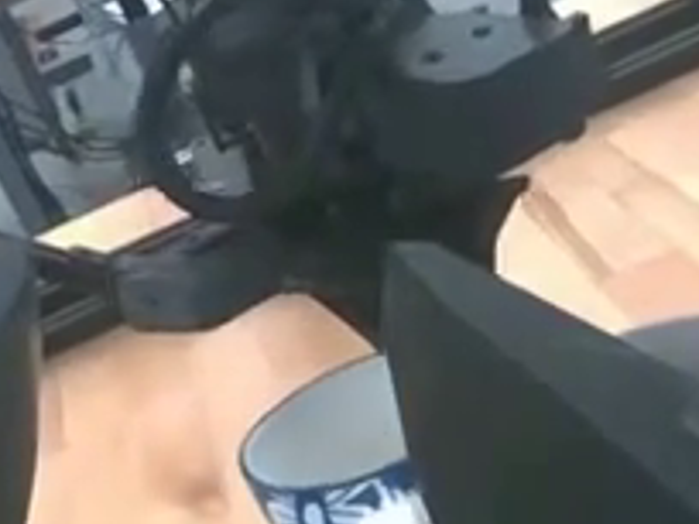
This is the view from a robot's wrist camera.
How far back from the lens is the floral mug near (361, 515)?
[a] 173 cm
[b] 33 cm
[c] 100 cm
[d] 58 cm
b

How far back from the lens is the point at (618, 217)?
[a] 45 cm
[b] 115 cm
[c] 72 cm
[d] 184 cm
c

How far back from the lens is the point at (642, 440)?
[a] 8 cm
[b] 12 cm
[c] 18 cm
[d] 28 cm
a

